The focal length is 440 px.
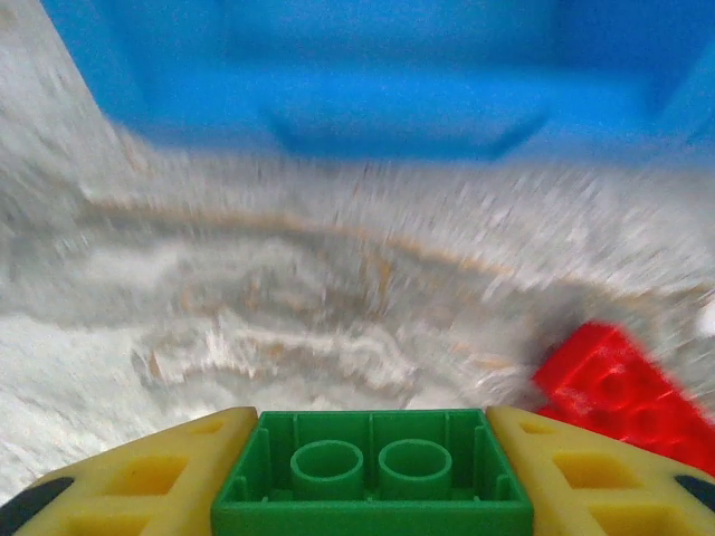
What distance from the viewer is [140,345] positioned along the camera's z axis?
16.3 cm

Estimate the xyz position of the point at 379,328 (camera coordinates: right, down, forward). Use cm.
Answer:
(0.6, 2.3, 16.5)

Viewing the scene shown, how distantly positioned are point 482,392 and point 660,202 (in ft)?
0.334

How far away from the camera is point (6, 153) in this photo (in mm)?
163

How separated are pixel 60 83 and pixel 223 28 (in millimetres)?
69

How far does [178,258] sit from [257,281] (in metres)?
0.031

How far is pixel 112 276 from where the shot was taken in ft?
0.535

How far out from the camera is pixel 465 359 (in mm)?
166

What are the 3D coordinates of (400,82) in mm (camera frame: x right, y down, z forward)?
(9, -47, 110)

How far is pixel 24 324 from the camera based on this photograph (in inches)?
6.37

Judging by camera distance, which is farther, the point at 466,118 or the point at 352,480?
the point at 466,118

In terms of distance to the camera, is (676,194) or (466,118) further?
(676,194)

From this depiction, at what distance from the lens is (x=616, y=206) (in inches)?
6.65

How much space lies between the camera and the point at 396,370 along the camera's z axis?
0.541 feet

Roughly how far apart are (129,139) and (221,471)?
142 mm

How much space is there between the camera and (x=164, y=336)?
163 mm

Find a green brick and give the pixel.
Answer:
(372, 458)

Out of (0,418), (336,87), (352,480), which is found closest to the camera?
(352,480)
